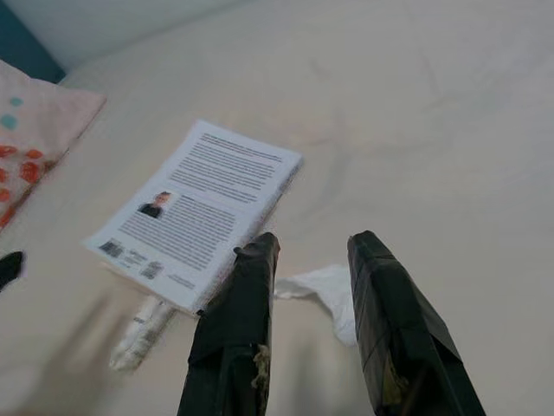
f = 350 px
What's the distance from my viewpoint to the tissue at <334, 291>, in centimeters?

26.0 cm or so.

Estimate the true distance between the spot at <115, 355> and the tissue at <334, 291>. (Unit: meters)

~0.192 m

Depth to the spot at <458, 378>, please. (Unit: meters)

Looks like 0.062 m.

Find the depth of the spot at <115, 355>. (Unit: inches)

Looks like 11.5 in.

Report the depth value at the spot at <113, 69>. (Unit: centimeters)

Somewhere near 86.3 cm.

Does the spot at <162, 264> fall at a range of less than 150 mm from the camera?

No.

